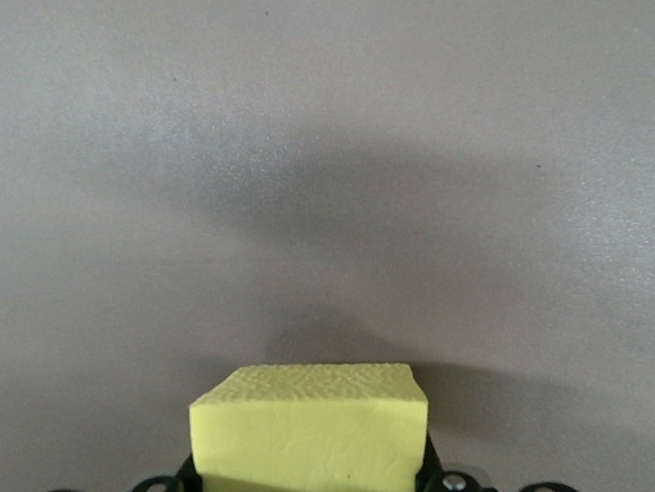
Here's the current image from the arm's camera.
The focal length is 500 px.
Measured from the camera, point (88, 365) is 9.4 in away.
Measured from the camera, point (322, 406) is 4.8 in away.
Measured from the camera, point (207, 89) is 8.2 in away.
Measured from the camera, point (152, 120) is 8.6 in away.
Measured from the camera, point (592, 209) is 6.5 in away.
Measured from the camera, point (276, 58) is 7.8 in away.
